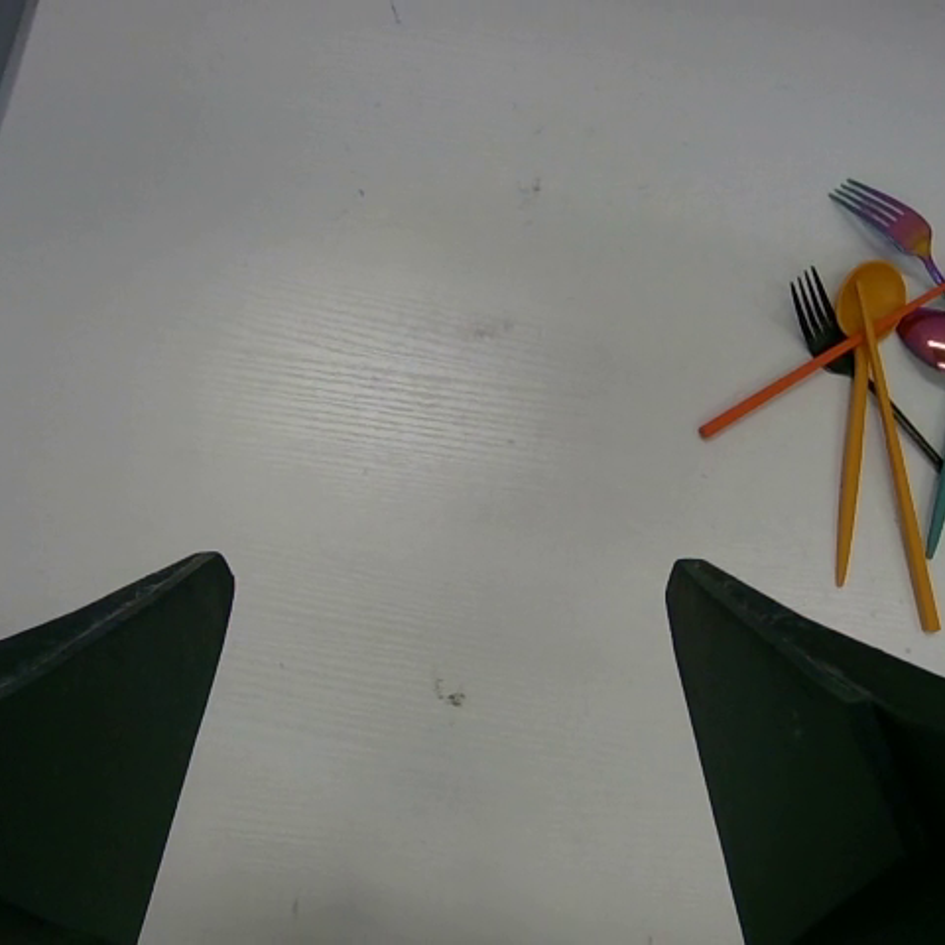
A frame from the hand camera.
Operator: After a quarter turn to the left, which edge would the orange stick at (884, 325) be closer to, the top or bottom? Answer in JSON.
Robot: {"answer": "top"}
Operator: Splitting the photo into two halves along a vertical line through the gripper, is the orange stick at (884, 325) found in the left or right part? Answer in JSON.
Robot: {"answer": "right"}
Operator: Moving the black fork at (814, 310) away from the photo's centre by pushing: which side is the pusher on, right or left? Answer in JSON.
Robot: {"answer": "left"}
